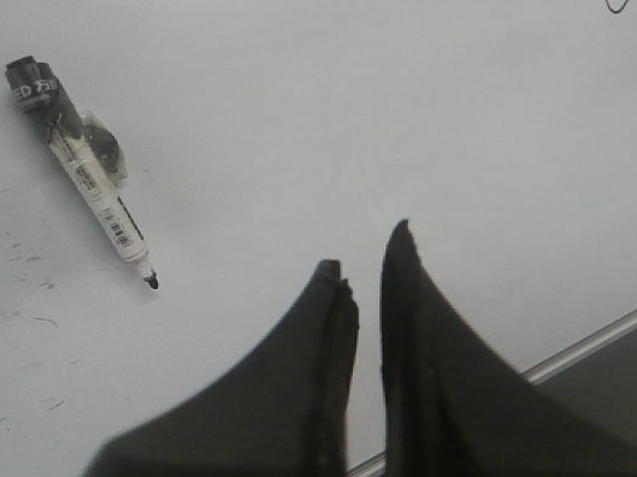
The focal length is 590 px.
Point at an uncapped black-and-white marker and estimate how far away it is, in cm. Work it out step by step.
Location: (90, 182)
Opposite edges: (73, 182), (122, 149)
Apparent size = √((122 − 73)² + (182 − 149)²) = 59 px
Real size ≈ 3.0 cm
Distance = focal length × real size ÷ apparent size = 590 × 3.0 ÷ 59 = 30.0 cm
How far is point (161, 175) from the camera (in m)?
0.337
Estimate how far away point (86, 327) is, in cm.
34.1
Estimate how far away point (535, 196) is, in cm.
42.7
